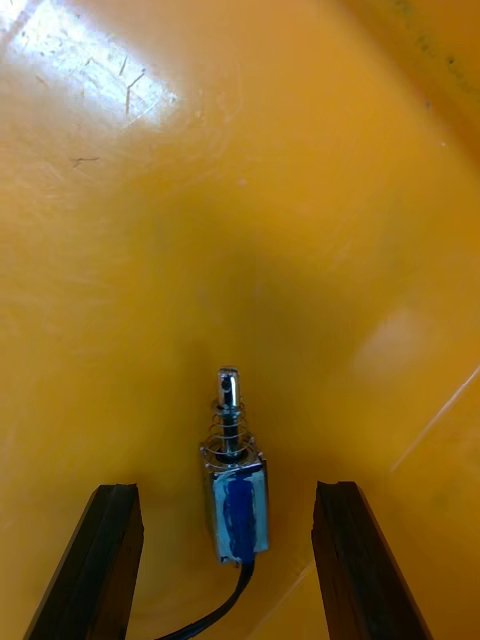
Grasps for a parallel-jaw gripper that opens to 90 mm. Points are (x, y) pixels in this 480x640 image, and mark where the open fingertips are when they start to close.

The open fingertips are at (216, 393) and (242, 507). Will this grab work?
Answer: No

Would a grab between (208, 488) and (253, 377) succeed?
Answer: No

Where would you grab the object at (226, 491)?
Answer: [[161, 464], [294, 443]]

